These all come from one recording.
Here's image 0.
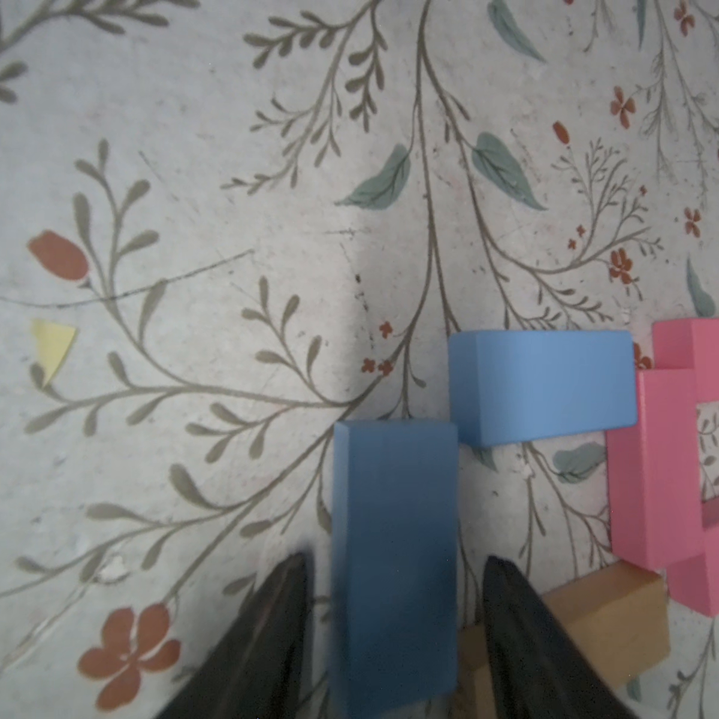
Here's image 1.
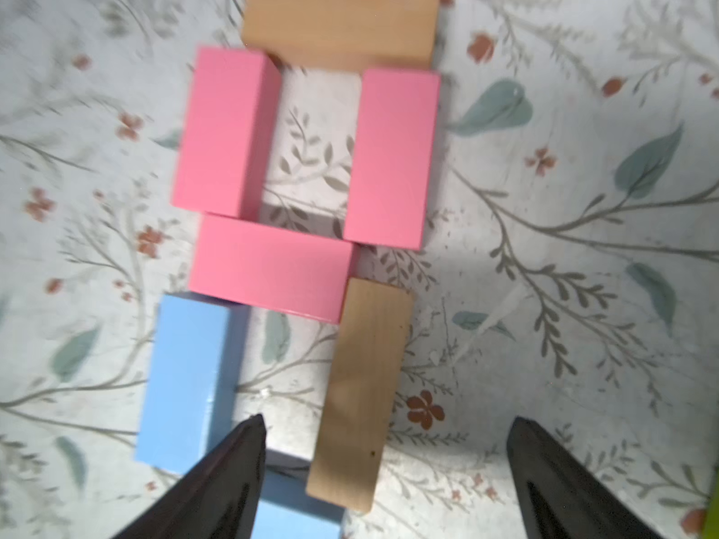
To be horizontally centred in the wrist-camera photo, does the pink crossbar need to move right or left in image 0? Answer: left
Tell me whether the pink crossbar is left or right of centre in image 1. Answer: left
